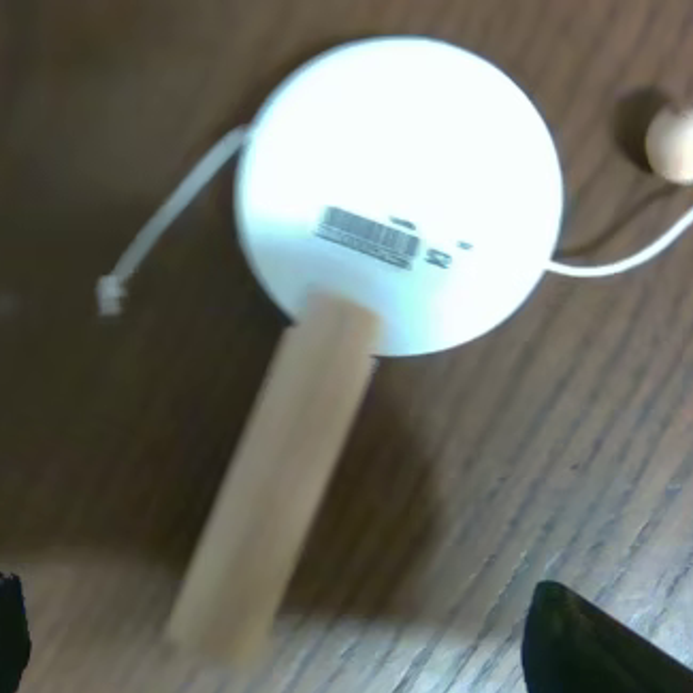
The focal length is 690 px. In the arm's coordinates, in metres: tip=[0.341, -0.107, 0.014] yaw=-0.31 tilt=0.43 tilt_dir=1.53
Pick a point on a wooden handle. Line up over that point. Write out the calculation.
Wooden handle: pixel (282, 474)
Spot straight below the gripper: (280, 590)
Gap right in the picture ≈ 0.000 m
Gap up in the picture ≈ 0.019 m
Picture right, in the arm's axes = (cos(yaw), sin(yaw)) = (cos(-0.31), sin(-0.31)) = (0.952, -0.305)
Picture up, in the arm's axes = (-sin(yaw), cos(yaw)) = (0.305, 0.952)
Move = gap right · picture right + gap up · picture up = 0.000 · (0.952, -0.305) + 0.019 · (0.305, 0.952) = (0.006, 0.018) m
Goal = tip + move = (0.341, -0.107) + (0.006, 0.018) = (0.347, -0.089) m
Length of the move = √(0.006² + 0.018²) = 0.019 m
Already lined up (within 0.02 m)? 0.019 < 0.02, so yes
